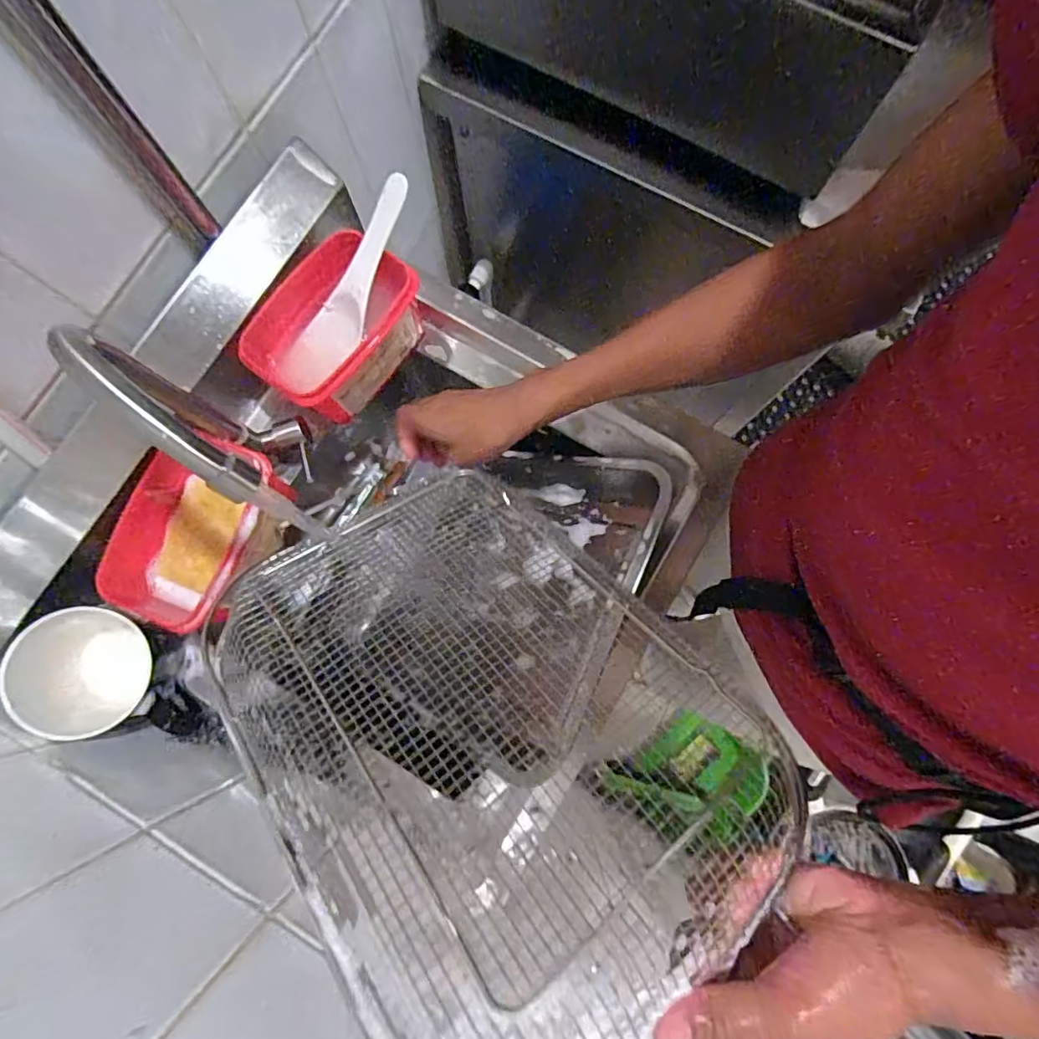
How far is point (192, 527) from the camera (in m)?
0.456
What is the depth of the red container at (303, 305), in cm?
52.3
